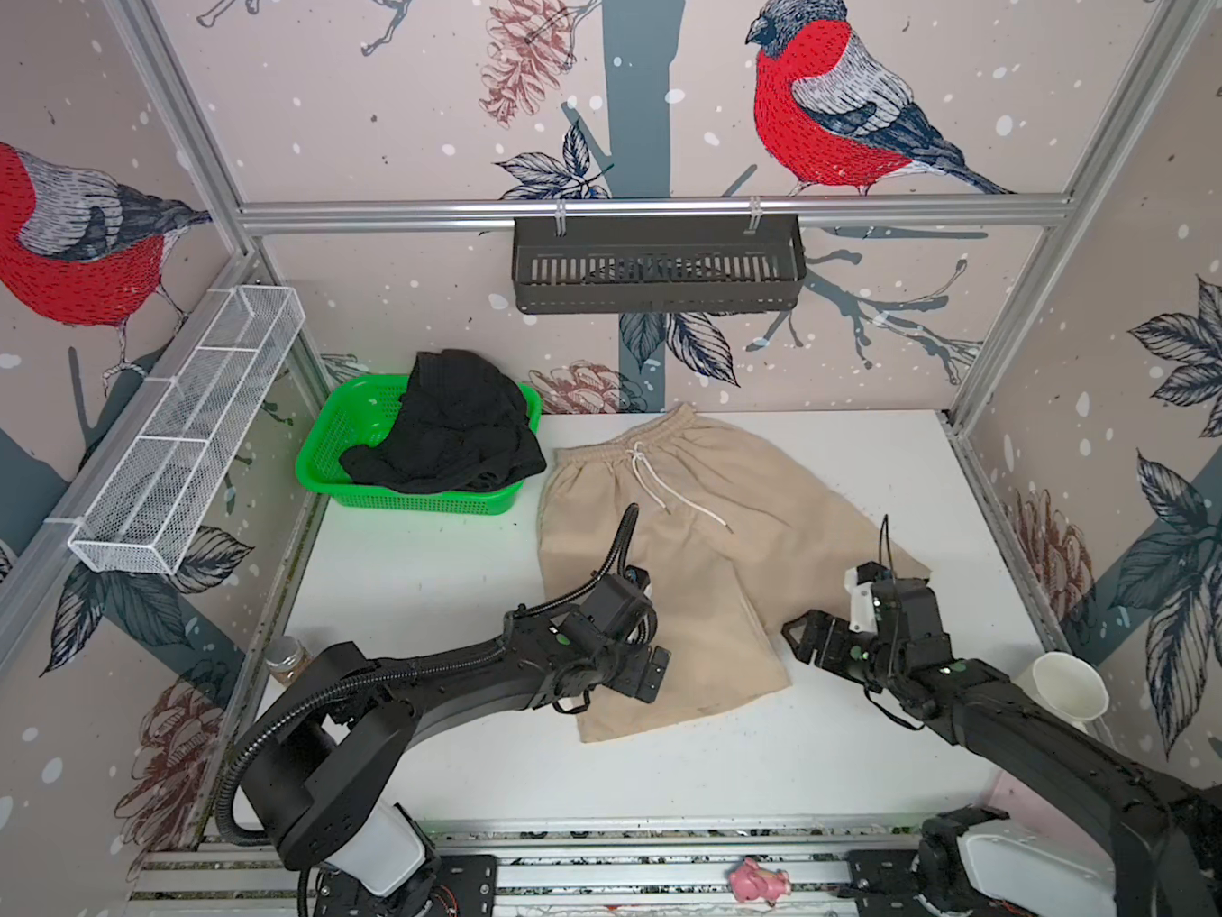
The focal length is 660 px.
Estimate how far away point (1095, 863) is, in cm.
52.1
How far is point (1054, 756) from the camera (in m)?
0.512
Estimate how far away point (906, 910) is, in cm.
72.3
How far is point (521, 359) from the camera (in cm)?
117.9
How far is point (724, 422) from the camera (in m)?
1.224
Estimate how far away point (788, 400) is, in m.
1.249
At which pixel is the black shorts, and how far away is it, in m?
(461, 425), 1.142 m
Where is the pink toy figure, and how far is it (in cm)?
(748, 883), 72.4 cm
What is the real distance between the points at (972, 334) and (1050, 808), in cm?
83.3
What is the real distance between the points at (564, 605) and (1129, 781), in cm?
48.9
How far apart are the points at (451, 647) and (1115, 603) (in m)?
0.873
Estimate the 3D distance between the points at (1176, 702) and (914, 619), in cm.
39.7
